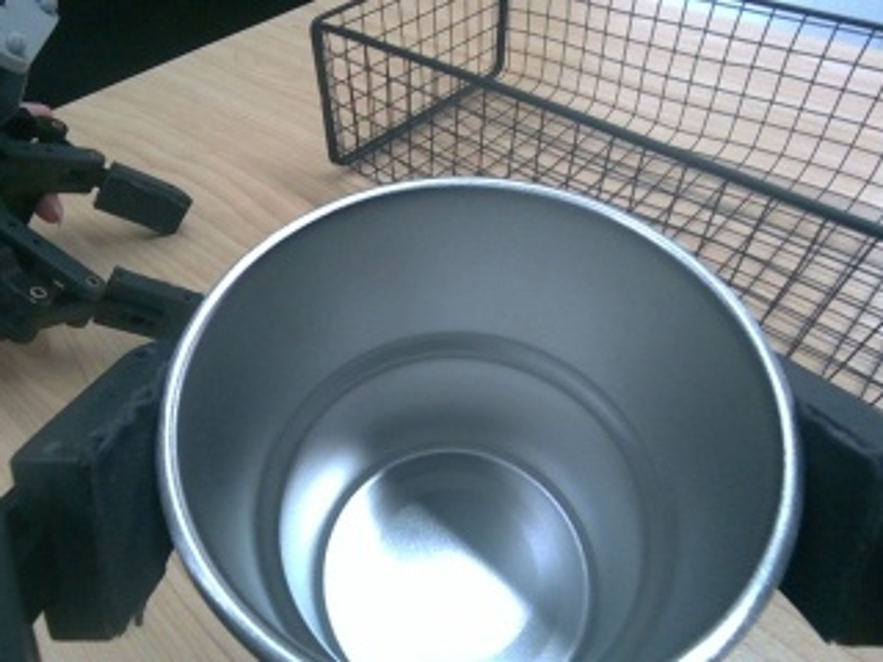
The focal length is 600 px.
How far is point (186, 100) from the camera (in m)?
0.41
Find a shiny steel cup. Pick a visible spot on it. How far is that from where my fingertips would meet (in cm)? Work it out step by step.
Where the fingertips would meet: at (441, 365), depth: about 11.2 cm
Shiny steel cup: at (478, 450), depth: about 12.1 cm
Ahead = object depth - fingertip depth = 12.1 - 11.2 = 0.9 cm
Right of the fingertips: about 0.8 cm
Down from the fingertips: about 1.8 cm
Straight-line distance = sqrt(ahead^2 + right^2 + down^2) = sqrt(0.9^2 + 0.8^2 + 1.8^2) = 2.2 cm
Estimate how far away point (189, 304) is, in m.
0.24
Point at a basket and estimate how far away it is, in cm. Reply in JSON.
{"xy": [765, 122], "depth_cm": 31.7}
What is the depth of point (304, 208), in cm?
31.7
